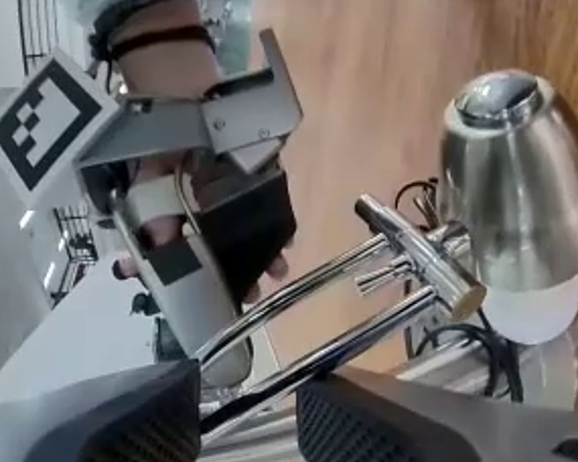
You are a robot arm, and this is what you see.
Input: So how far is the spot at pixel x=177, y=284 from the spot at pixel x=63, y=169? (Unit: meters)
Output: 0.074
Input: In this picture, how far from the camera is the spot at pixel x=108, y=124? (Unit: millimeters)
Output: 110
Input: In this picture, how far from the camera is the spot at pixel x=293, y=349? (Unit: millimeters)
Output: 709
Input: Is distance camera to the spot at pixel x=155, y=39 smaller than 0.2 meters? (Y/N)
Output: Y
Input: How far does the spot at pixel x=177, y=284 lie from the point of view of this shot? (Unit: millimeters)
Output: 138
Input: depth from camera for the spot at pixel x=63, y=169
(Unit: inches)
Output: 4.3
